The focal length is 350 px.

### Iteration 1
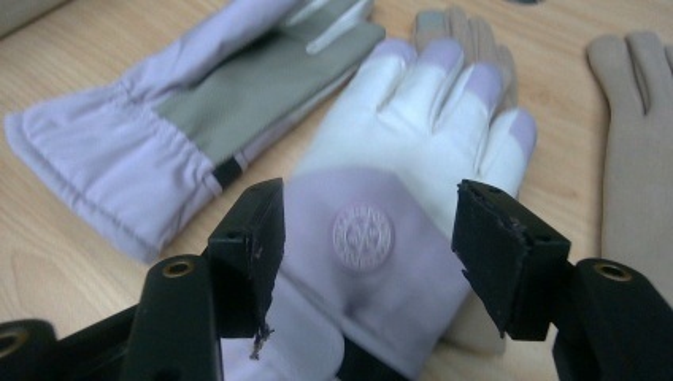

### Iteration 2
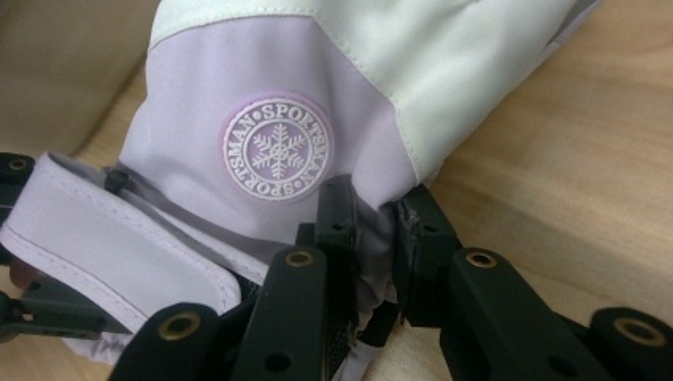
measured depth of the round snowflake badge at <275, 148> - 0.083 metres
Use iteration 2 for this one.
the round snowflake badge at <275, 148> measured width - 0.026 metres
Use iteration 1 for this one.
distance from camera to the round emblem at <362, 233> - 0.150 metres
